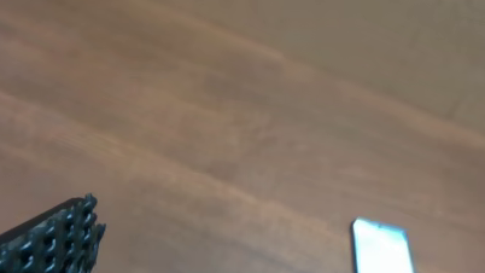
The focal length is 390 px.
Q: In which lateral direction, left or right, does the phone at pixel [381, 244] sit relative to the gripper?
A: right
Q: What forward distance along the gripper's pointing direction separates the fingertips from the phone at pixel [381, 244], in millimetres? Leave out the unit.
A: 278
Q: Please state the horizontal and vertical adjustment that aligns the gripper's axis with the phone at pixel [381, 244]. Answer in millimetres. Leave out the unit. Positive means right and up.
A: [121, -325]
